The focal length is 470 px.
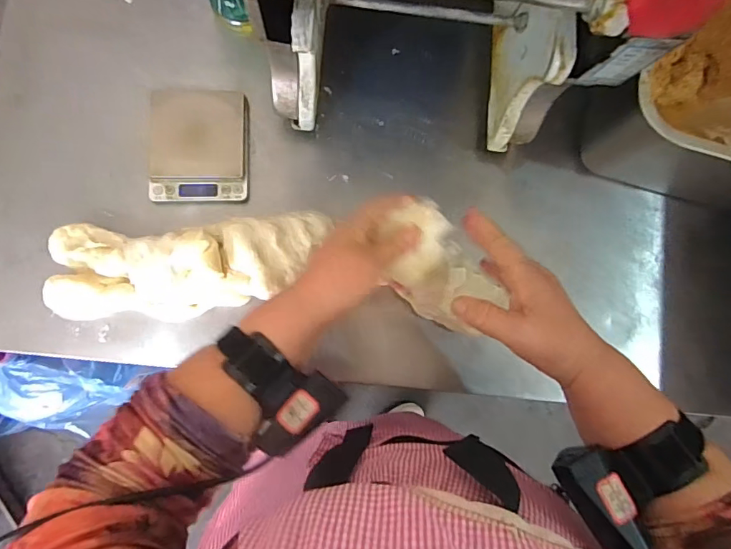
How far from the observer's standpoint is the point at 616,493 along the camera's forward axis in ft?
1.02

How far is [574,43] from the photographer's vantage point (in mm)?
379

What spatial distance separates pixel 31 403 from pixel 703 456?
3.396 ft

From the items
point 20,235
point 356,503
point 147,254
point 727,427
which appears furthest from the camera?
point 727,427

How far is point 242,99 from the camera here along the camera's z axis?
0.53 metres

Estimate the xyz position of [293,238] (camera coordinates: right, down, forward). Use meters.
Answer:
(-0.071, -0.036, 0.463)

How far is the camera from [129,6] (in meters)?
0.54

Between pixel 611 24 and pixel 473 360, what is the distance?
0.36 m

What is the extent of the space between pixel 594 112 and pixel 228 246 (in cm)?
45.1

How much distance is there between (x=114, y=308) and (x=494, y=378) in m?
0.42

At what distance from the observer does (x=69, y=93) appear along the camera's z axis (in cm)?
52.1

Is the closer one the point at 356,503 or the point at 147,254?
the point at 356,503

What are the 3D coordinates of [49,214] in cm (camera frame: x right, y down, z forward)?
(-34.9, -6.6, 51.6)

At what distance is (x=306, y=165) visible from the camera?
543 millimetres

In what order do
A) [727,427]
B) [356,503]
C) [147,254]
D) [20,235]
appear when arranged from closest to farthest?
[356,503] → [147,254] → [20,235] → [727,427]

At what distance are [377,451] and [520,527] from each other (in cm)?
19.4

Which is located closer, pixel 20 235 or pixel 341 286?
pixel 341 286

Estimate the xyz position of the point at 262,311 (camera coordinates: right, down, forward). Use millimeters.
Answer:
(-76, 27, 346)

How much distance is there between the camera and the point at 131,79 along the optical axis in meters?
0.52

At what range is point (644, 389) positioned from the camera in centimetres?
33.4

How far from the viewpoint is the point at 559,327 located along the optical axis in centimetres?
33.6

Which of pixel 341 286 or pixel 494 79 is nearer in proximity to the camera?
pixel 341 286

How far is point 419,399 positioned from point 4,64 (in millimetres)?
1084
